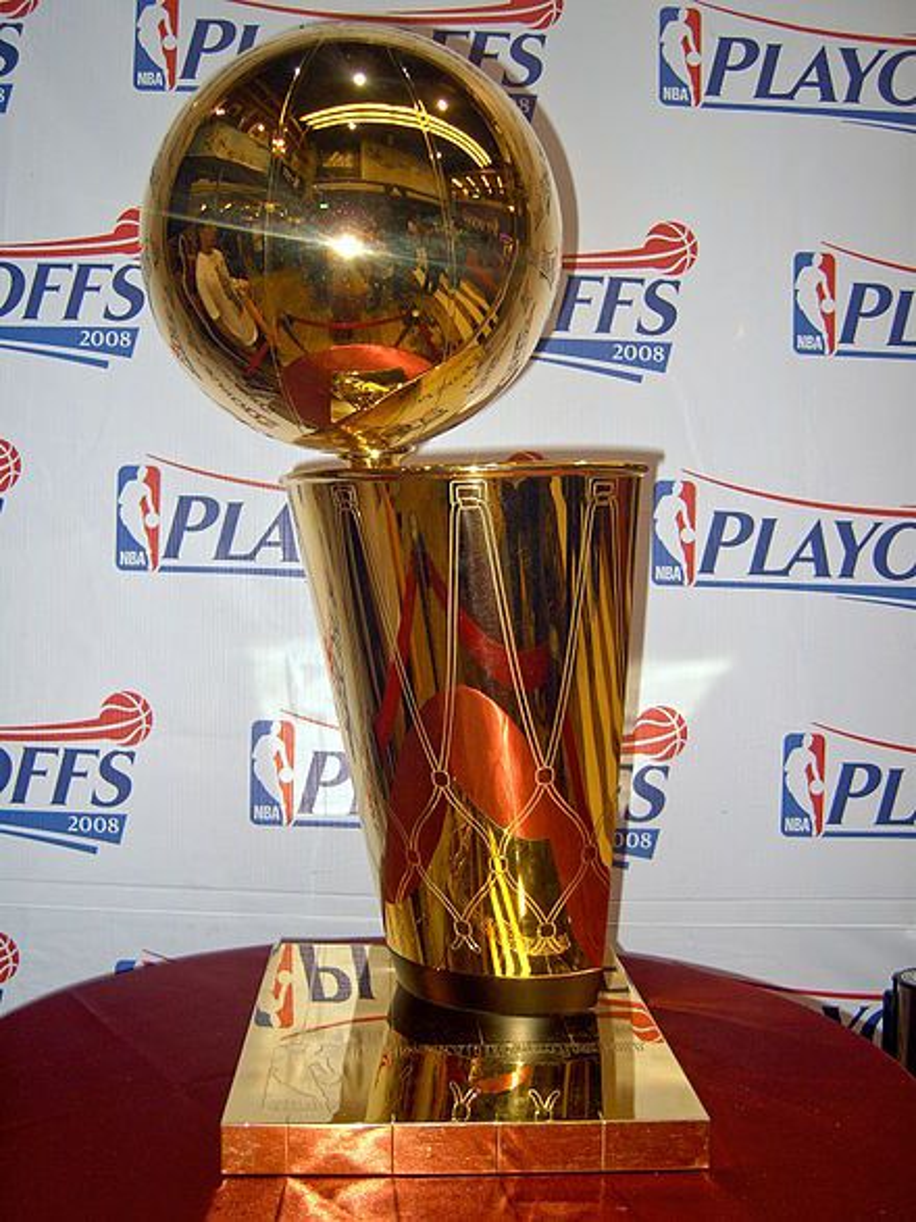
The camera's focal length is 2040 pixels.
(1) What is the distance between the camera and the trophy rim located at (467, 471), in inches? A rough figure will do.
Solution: It's about 42 in away.
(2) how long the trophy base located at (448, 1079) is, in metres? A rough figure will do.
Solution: I'd put the trophy base located at (448, 1079) at 0.24 m.
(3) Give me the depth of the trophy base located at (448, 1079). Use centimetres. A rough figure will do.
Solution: I'd estimate 106 cm.
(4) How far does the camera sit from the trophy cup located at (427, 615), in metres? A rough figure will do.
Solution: Around 1.10 m.
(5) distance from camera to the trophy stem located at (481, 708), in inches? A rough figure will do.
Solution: The camera is 44 in from the trophy stem located at (481, 708).
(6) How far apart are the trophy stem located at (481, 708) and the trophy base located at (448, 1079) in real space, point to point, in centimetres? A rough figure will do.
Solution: It's about 20 cm.
